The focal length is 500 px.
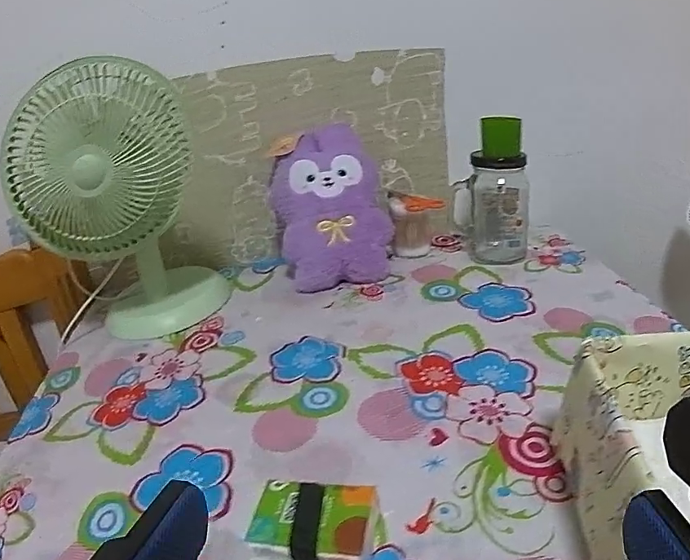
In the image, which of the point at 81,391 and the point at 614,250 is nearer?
the point at 81,391

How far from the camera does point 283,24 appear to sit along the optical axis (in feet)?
2.046

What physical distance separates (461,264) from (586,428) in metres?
0.412

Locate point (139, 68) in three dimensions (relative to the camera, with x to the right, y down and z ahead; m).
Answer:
(-0.206, -0.210, 0.435)

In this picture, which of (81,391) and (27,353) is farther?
(27,353)

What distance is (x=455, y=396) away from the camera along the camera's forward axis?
0.397 m

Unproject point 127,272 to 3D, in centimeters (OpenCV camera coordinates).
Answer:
(-33.3, -1.9, 72.0)

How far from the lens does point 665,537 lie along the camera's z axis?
0.071 metres

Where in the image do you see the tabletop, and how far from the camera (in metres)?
(326, 409), 0.404 metres

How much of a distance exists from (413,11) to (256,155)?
0.300 meters

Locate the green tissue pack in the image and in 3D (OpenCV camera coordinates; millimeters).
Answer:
(318, 519), at (-19, 139, 272)

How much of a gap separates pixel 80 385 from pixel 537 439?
45.9 cm

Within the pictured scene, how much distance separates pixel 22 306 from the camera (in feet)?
2.305

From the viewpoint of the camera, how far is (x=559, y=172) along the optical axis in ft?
2.445

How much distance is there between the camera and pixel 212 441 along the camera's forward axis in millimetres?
386

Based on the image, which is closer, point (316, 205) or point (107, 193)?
point (107, 193)

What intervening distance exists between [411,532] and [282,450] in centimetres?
12.6

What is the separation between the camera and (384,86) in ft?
2.209

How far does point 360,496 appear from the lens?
284 millimetres
